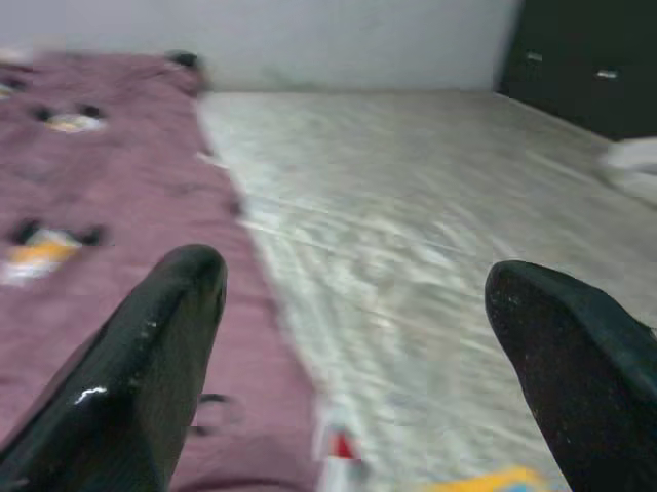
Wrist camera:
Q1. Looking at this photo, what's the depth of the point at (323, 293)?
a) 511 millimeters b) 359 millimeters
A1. a

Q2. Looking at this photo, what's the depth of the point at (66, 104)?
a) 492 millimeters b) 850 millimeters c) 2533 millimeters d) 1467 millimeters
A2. b

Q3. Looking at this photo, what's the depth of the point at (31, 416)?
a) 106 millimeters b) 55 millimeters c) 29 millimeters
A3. b

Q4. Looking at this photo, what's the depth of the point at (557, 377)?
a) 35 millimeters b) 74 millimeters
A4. b

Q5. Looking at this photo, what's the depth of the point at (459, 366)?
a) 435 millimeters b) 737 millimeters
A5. a

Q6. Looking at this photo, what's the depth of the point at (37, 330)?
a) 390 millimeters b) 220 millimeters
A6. a

